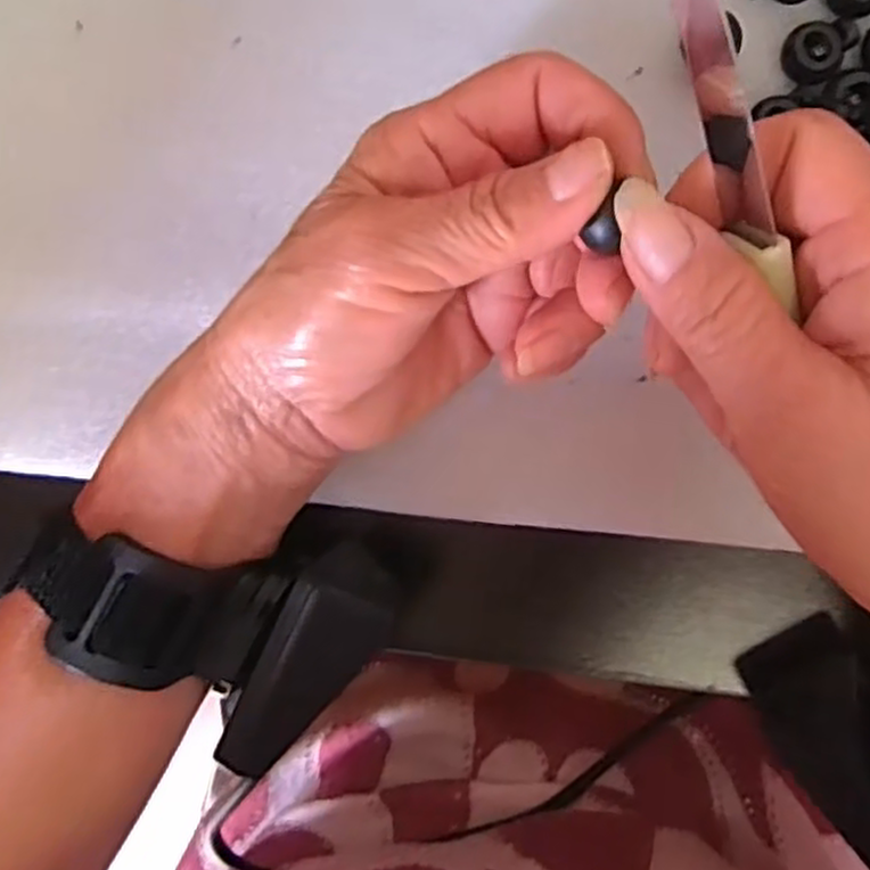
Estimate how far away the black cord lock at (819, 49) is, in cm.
26.7
